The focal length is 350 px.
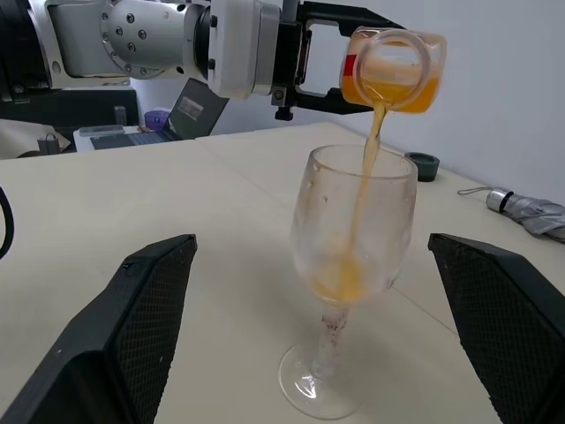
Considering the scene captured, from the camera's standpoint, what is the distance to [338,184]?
176mm

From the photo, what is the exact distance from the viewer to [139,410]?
0.064 meters

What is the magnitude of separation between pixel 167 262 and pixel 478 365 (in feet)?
0.247

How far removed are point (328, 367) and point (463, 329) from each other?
0.201 meters

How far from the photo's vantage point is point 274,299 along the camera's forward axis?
336mm

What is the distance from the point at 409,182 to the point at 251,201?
35.2 centimetres

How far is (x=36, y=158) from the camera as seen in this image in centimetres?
60.8

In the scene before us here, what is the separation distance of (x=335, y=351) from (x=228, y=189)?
0.350 m

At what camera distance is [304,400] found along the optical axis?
0.247 metres

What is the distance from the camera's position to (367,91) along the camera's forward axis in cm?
19.8

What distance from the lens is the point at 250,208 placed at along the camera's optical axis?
49.8 centimetres

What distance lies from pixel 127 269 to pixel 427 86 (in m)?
0.183

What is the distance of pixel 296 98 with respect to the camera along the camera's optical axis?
22.3 centimetres

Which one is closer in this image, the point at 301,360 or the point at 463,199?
the point at 301,360

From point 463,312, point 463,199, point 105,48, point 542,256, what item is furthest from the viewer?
point 463,199

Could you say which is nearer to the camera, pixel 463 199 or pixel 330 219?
pixel 330 219

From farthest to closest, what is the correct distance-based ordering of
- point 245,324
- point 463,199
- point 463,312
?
point 463,199, point 245,324, point 463,312

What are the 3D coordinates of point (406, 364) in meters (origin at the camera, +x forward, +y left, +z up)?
(0.279, -0.104, -0.123)

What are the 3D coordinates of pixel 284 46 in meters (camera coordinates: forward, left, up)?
(0.203, -0.004, 0.097)

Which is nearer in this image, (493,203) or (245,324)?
(245,324)

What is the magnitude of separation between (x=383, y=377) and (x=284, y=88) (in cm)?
22.5

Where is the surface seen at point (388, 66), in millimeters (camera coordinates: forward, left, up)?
(191, -61, 81)

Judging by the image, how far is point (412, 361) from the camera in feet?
0.925
